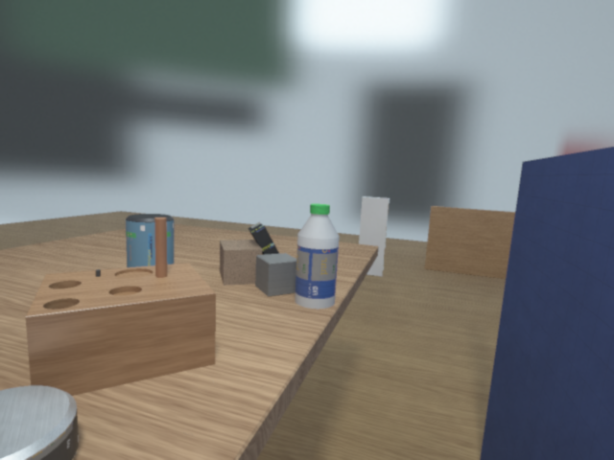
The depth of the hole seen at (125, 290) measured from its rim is 6 millimetres.
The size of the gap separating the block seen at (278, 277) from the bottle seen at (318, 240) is 12 millimetres.
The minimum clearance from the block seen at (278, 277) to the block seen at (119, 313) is 133 millimetres.
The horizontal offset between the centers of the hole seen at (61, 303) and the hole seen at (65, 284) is 56 millimetres.
